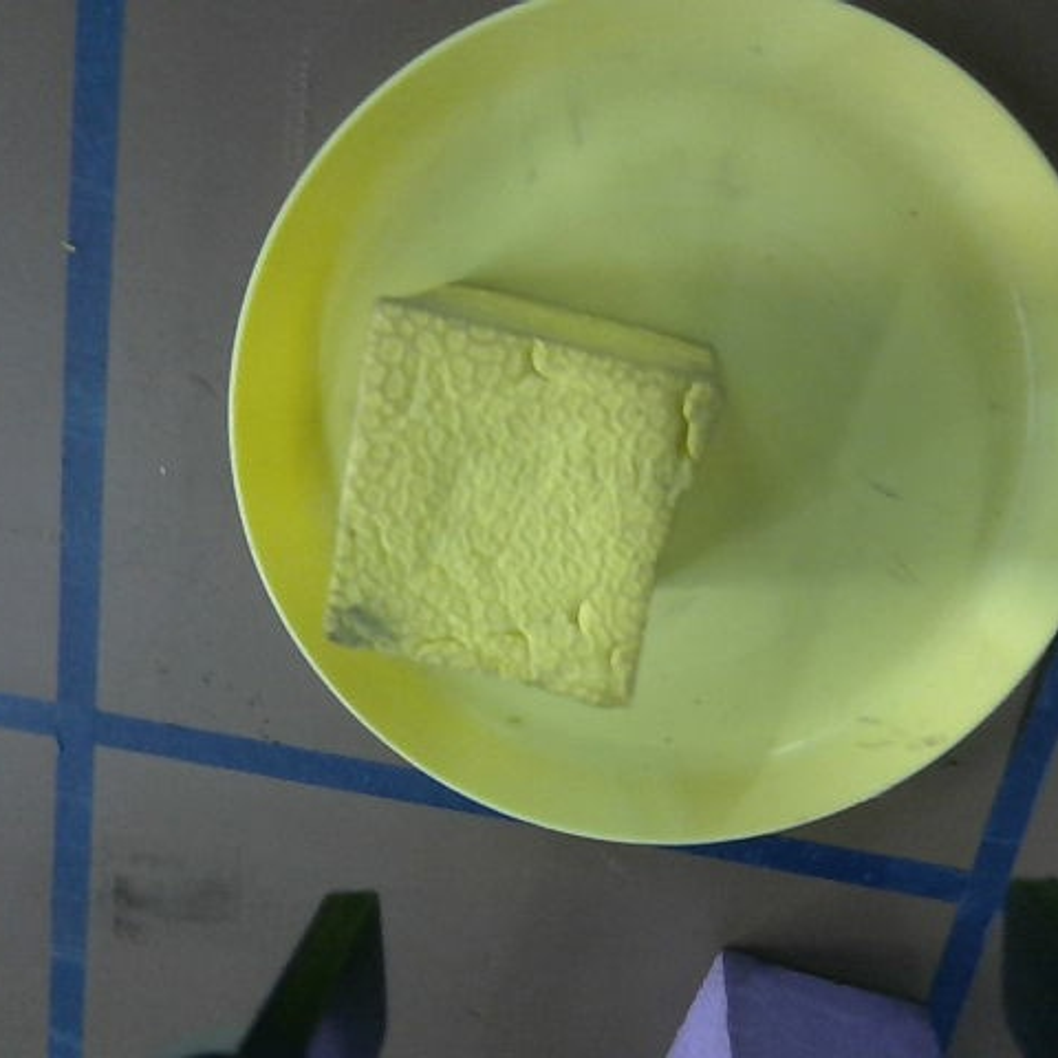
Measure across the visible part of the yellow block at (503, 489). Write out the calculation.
Actual span ≈ 5.5 cm
Edge pixels: (347, 453), (669, 528)
Apparent span = √((669 − 347)² + (528 − 453)²) = 331 px
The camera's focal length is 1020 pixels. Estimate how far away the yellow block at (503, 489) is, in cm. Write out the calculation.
Distance from the camera = focal length × actual span / apparent span = 1020 × 5.5 / 331 = 16.9 cm
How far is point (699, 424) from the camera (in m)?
0.167
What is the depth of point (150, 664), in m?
0.254
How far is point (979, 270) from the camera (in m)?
0.213
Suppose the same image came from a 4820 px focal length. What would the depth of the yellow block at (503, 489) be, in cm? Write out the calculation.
Distance from the camera = focal length × actual span / apparent span = 4820 × 5.5 / 331 = 80.1 cm
